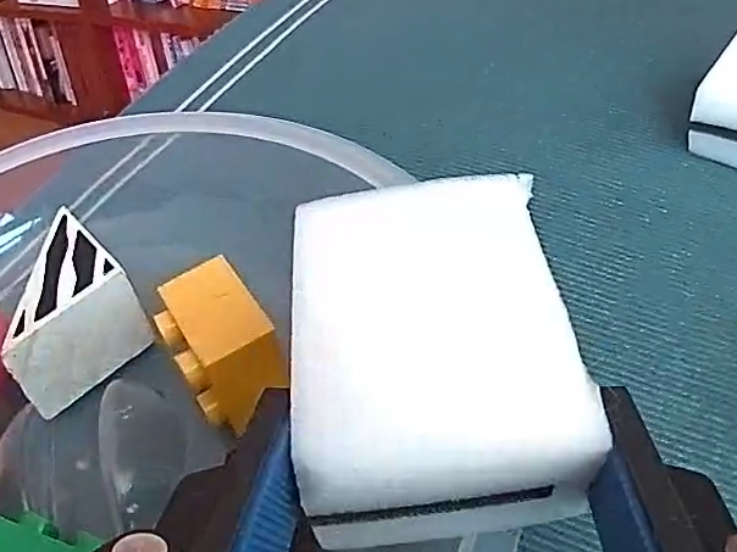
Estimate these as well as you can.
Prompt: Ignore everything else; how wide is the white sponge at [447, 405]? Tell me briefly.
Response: That'd be about 1.7 inches.

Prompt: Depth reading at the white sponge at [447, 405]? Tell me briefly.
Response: 4.1 inches.

